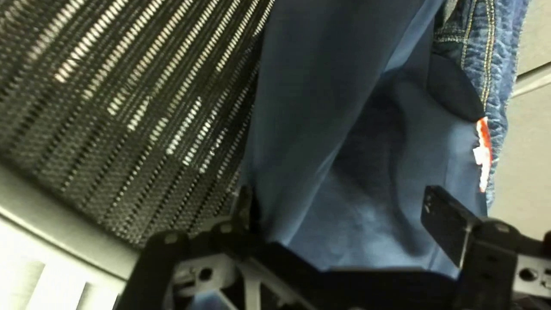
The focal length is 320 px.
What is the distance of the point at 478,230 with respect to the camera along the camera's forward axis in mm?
116

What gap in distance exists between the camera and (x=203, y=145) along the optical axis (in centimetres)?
15.6

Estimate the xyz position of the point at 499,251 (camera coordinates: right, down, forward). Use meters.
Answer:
(0.067, 0.029, 0.094)

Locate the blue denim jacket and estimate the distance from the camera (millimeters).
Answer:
[504,49], 280 millimeters

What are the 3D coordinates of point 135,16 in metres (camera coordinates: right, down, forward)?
(-0.057, -0.057, 0.128)

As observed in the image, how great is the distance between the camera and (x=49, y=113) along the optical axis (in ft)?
0.35

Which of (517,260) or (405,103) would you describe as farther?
(405,103)

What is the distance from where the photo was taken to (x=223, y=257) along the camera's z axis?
109 mm

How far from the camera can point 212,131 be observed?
0.522 feet

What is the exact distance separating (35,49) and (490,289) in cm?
15.0

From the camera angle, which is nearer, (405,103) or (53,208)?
(53,208)

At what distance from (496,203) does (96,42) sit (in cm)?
224.8

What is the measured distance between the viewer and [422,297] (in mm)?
85

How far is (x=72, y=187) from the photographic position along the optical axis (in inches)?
4.54

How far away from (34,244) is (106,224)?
0.91 inches

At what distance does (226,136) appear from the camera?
0.17 m

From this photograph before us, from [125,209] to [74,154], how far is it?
30 millimetres

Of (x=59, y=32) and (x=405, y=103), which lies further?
(x=405, y=103)
